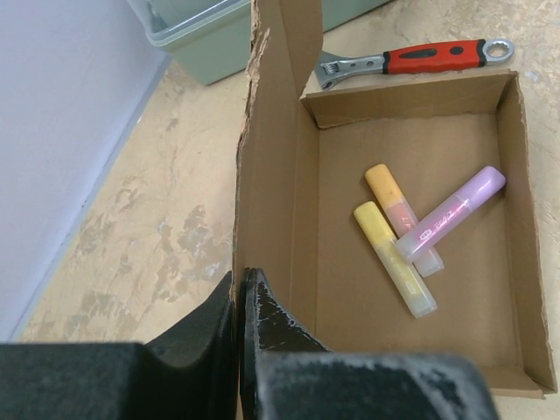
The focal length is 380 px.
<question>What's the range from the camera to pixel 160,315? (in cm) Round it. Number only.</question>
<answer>45</answer>
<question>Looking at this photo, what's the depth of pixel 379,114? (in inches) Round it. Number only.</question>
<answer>16</answer>
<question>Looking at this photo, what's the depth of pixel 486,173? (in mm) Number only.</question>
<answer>350</answer>
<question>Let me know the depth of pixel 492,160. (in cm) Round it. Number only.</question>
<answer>37</answer>
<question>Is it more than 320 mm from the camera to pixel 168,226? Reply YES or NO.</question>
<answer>YES</answer>
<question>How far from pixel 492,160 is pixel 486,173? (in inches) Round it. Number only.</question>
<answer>1</answer>
